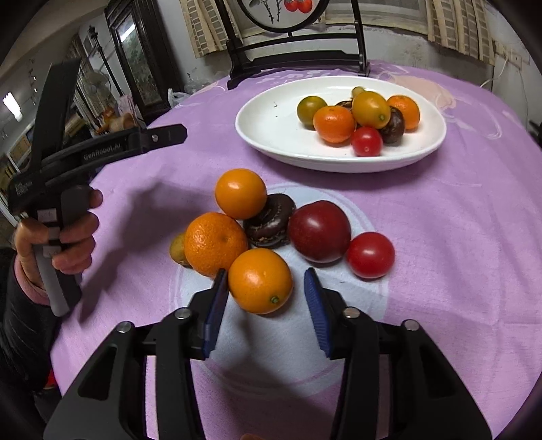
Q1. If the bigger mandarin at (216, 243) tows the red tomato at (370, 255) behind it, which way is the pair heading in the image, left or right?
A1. Left

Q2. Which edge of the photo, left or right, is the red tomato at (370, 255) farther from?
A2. Left

